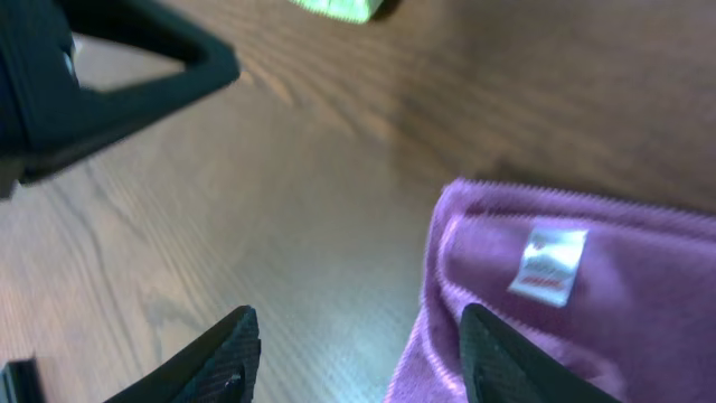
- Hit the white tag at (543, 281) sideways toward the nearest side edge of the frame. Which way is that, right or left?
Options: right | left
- right
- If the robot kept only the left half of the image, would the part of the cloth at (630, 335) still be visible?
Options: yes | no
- no
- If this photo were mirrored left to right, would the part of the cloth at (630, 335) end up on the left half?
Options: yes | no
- yes
